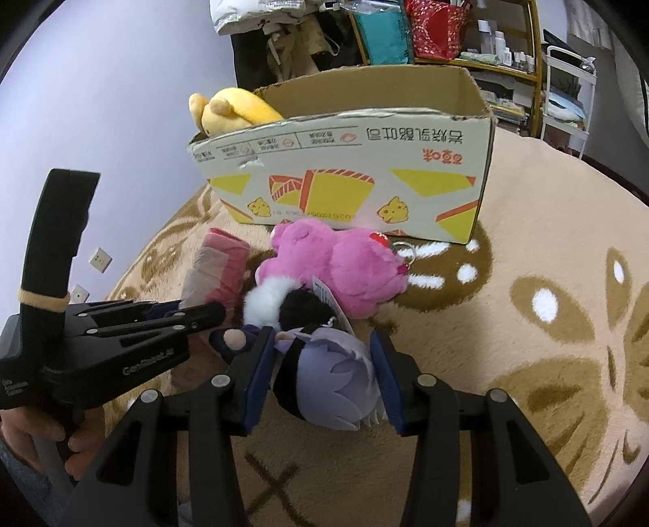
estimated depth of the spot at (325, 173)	6.7 in.
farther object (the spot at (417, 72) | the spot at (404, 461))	The spot at (417, 72).
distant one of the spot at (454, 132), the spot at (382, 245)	The spot at (382, 245).
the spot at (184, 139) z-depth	35.2 in.
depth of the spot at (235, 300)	8.0 in.
